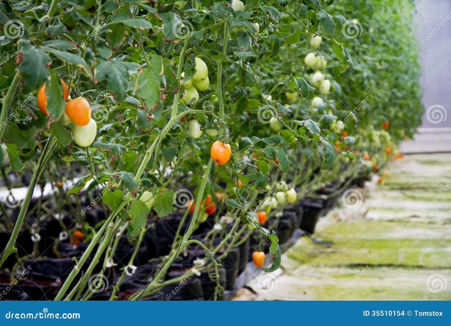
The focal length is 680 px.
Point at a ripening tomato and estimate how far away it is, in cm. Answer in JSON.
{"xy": [44, 96], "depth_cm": 105.6}
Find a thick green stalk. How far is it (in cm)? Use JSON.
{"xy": [88, 252], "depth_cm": 134.6}
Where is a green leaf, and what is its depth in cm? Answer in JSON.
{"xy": [32, 66], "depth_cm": 95.9}
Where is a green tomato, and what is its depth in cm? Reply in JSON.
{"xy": [84, 133], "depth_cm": 116.2}
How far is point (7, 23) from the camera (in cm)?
109.0
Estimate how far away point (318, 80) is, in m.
1.978
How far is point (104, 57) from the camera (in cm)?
105.1
